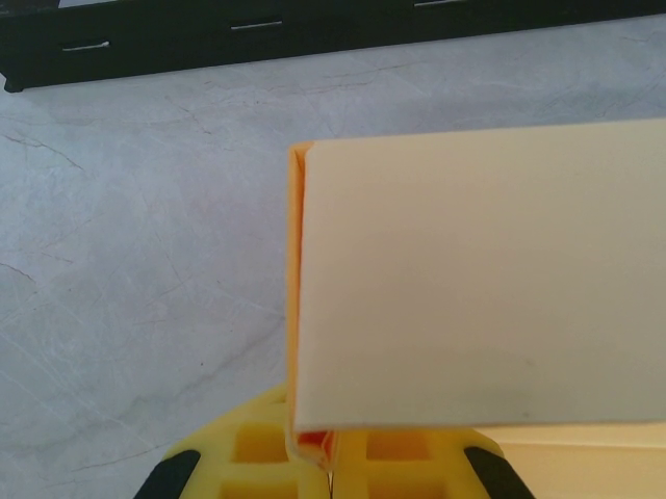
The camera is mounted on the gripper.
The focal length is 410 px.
(1) Which is nearer in depth, the spot at [543, 436] or the box at [479, 291]? Reply in plain English.
Solution: That's the box at [479, 291].
(2) Which is nearer in depth, the spot at [30, 117] or the spot at [513, 204]? Reply in plain English.
Solution: That's the spot at [513, 204].
(3) Which is nearer in depth, the spot at [223, 254] or the spot at [315, 231]? Reply in plain English.
Solution: That's the spot at [315, 231].
(4) the depth at the spot at [468, 93]? Reply in plain English.
Solution: Roughly 0.179 meters from the viewpoint.
(5) distance camera the spot at [91, 207]
Reply in plain English.
Solution: Close to 0.181 meters.
(6) The spot at [468, 93] to the box at [479, 291], how far? Reply in plain English.
Solution: Somewhere around 0.148 meters.
